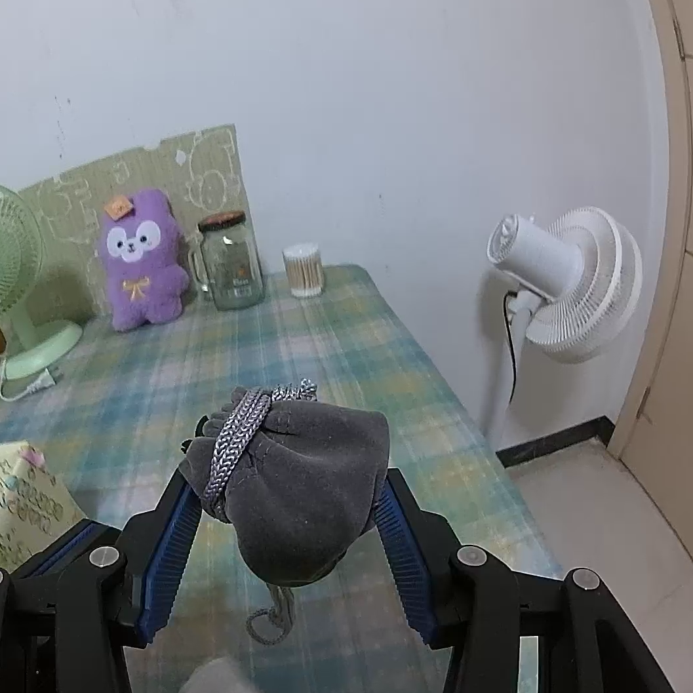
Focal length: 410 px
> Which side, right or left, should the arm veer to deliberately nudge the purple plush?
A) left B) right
A
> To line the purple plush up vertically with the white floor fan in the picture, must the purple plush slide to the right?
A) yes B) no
A
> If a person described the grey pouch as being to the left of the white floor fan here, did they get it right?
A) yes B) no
A
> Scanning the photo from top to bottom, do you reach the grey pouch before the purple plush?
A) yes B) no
B
